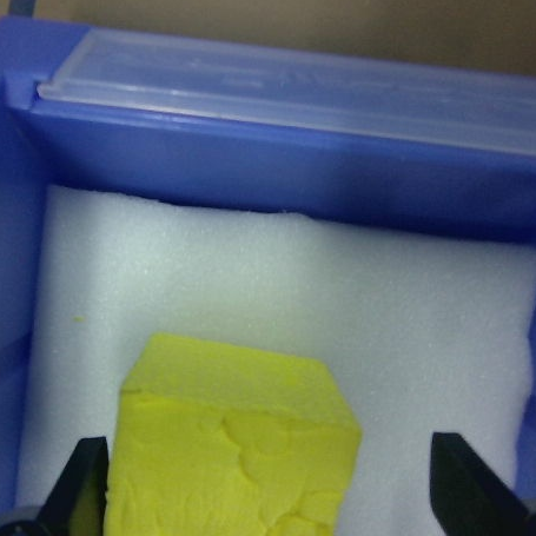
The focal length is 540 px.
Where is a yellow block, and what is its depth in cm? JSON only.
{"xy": [237, 438], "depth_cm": 12.8}
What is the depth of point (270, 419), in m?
0.128
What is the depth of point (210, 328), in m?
0.188
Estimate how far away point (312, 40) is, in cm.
21.0
